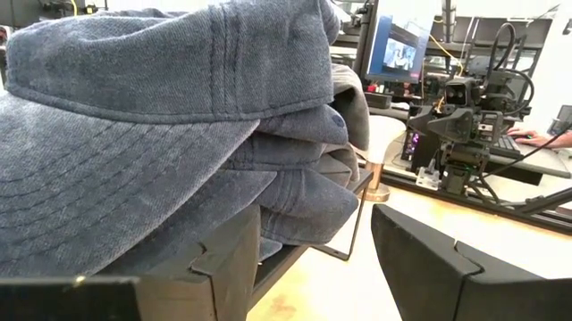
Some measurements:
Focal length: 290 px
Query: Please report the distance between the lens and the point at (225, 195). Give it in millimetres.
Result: Approximately 146 mm.
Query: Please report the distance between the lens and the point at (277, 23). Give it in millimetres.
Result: Approximately 133 mm.
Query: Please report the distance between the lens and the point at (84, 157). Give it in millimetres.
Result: Approximately 108 mm.
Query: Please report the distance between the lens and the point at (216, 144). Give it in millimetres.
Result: Approximately 129 mm.
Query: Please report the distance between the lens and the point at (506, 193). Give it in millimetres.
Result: Approximately 761 mm.
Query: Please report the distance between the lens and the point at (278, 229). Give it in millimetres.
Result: Approximately 174 mm.
